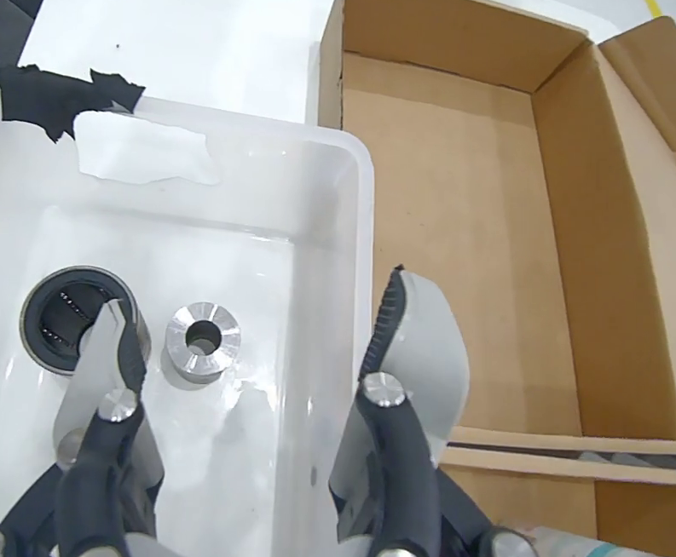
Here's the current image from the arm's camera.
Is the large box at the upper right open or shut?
The box is open.
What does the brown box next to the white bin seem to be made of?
It seems to be made of cardboard.
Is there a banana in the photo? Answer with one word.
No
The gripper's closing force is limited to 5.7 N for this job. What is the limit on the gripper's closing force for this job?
5.7 N
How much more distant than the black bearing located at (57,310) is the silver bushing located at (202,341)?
roughly 3.9 centimetres
